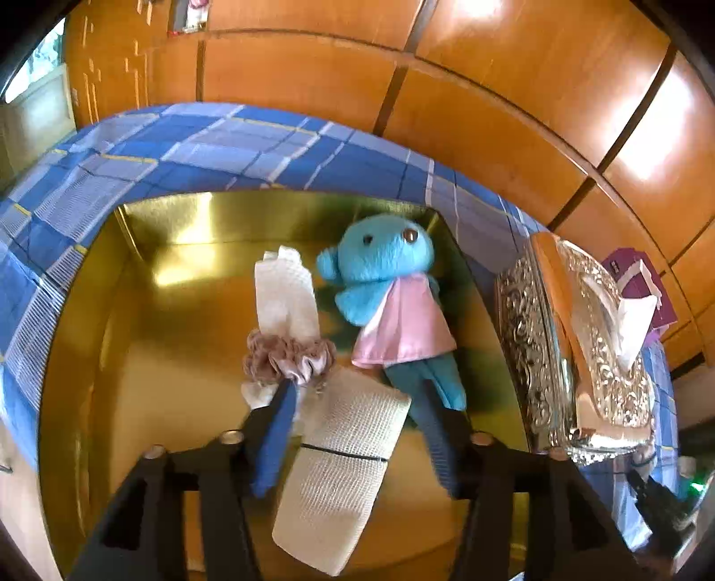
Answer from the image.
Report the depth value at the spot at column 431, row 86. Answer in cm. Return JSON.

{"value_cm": 30.5}

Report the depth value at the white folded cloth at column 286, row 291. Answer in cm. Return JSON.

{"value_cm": 15.4}

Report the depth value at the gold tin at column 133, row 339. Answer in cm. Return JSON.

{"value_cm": 14.9}

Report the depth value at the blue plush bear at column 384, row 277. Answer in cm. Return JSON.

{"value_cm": 17.5}

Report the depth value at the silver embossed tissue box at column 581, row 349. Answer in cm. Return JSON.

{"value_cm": 11.8}

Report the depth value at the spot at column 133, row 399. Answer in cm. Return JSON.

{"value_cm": 13.0}

